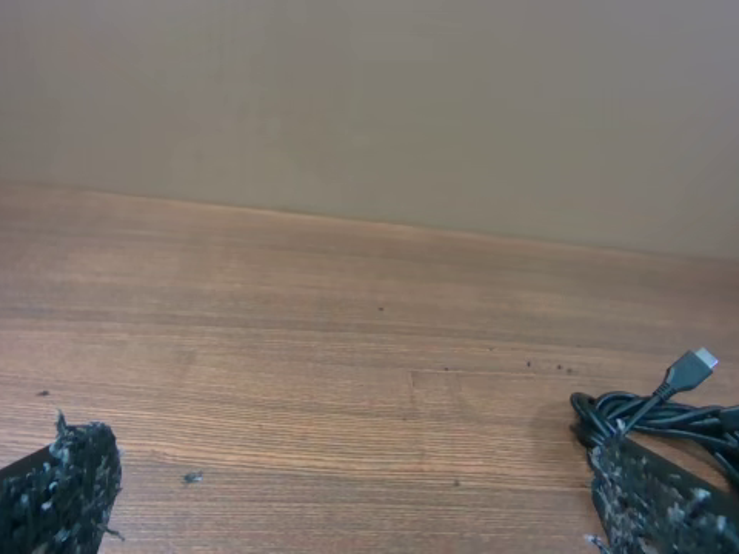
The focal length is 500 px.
40 in: is the point at (310,22) farther than that from the camera? Return a boolean.
=> false
Along the viewing direction, how far away is the point at (63,37)? I need it in inches.
=> 20.2
Estimate the real-world distance between the point at (473,523) and the point at (51,85). I need it in inches.
=> 23.3
If I'm looking through this camera, how far away is the point at (473,523)? I need it in inches.
=> 11.0
Which of the two, the point at (722,30) or the point at (544,337), is further from the camera?
=> point at (722,30)
how far away is the point at (51,85) from the camera in this shot
I need it in inches.
=> 21.1
How much distance lies between the point at (310,22) and the point at (63,37), point to point? I need it in inches.
=> 10.2
